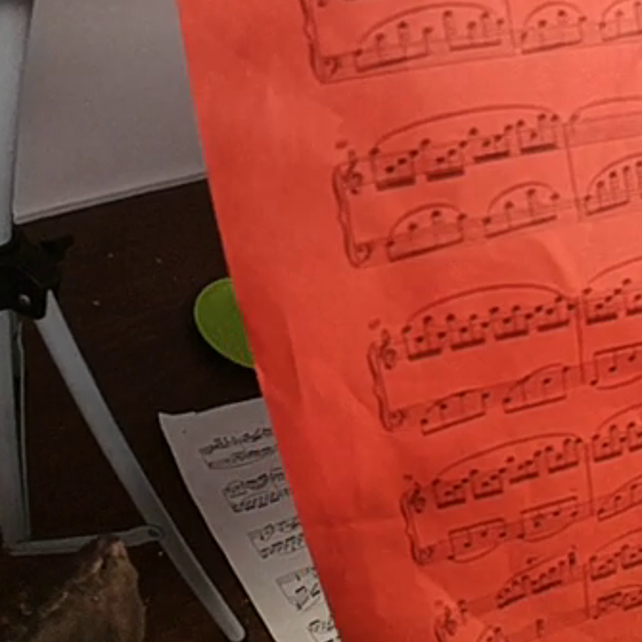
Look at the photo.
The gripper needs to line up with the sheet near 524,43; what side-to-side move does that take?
About 1.1 inches right, I think.

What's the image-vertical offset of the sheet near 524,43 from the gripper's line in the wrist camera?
Estimate: 2.8 inches up.

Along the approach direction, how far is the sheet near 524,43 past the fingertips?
I'd say 3.8 inches.

